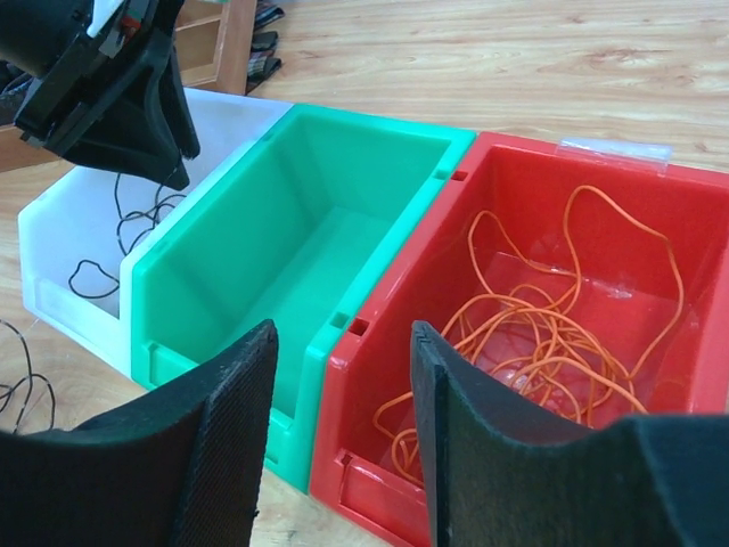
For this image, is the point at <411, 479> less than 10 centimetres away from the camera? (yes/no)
no

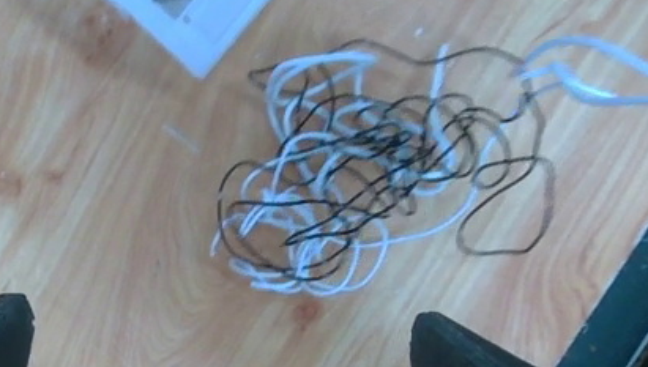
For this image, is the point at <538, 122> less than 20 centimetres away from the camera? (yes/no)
no

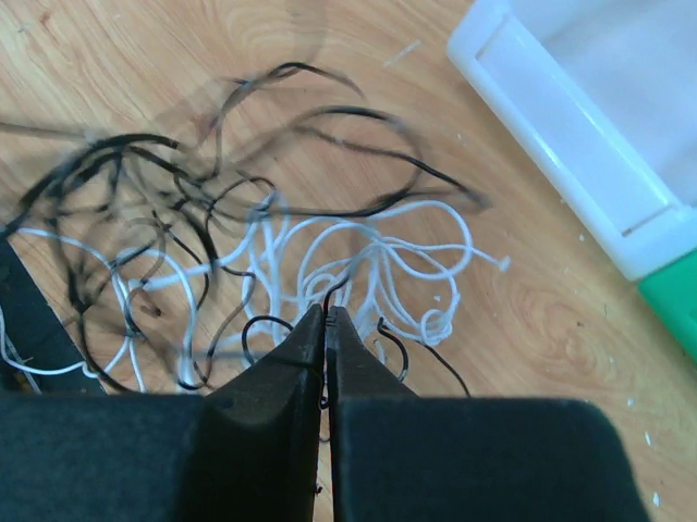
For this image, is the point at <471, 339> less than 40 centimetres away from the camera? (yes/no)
yes

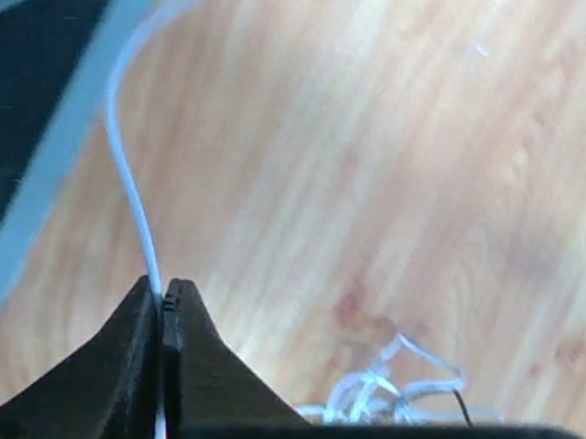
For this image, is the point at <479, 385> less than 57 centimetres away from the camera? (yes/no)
yes

